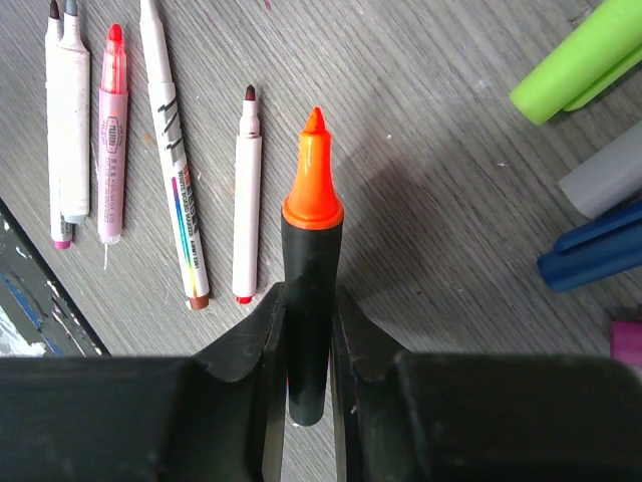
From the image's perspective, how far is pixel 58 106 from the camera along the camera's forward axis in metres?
0.184

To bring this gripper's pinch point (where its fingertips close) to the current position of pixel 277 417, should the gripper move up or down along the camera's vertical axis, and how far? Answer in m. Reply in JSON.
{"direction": "down", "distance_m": 0.023}

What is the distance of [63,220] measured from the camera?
0.225 meters

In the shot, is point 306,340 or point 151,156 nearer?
point 306,340

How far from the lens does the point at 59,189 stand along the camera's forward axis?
0.688 ft

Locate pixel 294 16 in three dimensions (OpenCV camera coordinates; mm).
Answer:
(-7, -71, 121)

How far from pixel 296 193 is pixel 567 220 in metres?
0.072

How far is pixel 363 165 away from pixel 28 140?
0.691 feet

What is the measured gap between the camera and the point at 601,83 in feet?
0.281

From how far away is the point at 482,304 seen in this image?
12.3 cm

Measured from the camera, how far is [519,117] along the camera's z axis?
10.0cm

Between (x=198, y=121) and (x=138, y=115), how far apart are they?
3.6 centimetres

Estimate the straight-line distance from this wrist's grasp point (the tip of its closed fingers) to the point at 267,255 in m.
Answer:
0.026

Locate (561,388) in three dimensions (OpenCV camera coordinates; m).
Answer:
(0.021, 0.012, 0.033)

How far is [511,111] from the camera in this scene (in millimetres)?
101

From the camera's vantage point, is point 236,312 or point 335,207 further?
point 236,312

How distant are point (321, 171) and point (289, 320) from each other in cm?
4.7

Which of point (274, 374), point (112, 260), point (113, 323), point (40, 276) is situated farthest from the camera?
point (40, 276)

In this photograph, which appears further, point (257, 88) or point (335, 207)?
point (257, 88)

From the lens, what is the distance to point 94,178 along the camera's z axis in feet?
0.677

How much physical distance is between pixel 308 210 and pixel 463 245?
2.08 inches

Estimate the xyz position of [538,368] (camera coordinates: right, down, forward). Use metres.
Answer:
(0.019, 0.011, 0.034)

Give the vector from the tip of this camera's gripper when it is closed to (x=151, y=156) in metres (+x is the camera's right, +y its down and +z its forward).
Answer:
(-0.071, -0.058, 0.027)

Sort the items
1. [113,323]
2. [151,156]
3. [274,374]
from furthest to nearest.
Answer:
1. [113,323]
2. [151,156]
3. [274,374]

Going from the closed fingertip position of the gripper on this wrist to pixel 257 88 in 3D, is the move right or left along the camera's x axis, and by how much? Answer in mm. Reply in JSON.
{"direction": "left", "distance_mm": 18}

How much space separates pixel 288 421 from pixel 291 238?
129 mm

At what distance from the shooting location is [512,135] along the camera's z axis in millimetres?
102
